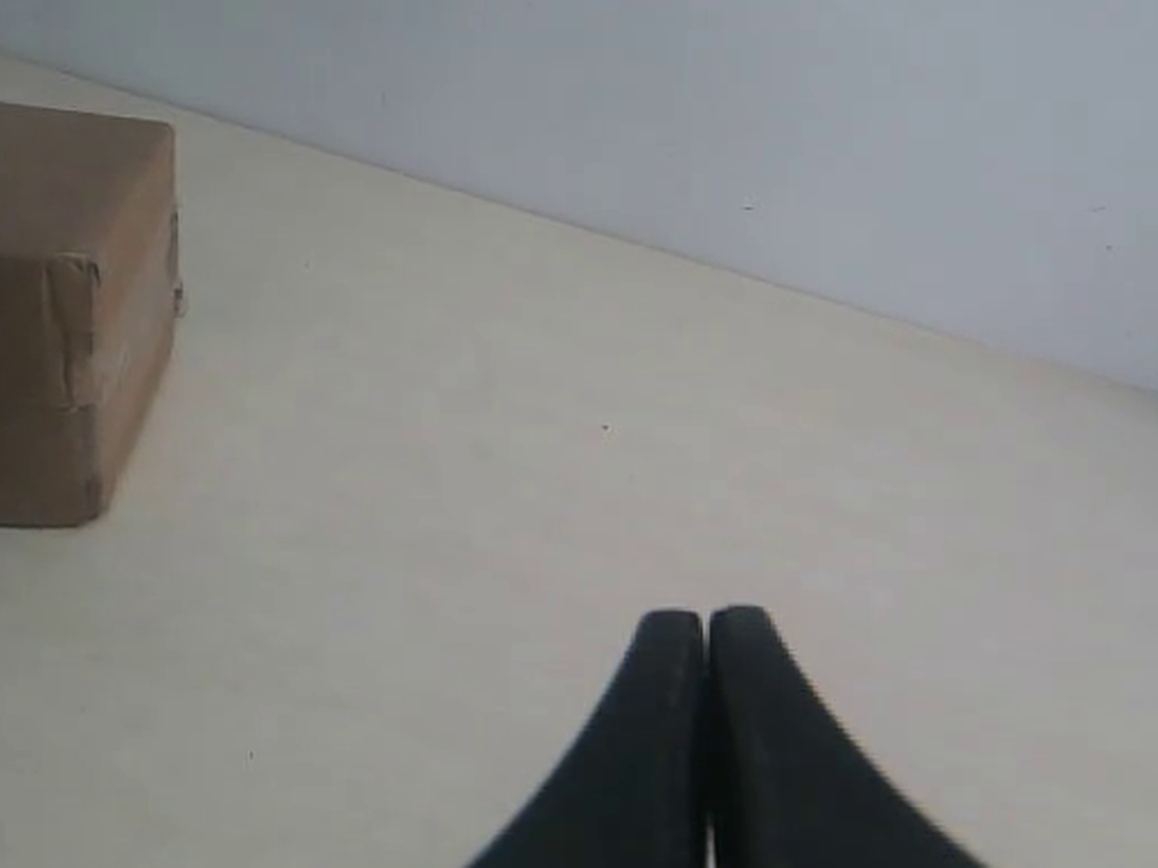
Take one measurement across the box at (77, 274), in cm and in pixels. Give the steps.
True size ≈ 15.3 cm
Opposite edges: (77, 111), (77, 524)
Apparent size = 524 - 111 = 413 px
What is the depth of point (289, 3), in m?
0.68
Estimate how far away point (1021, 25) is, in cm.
57.7
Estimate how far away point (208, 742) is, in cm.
32.6
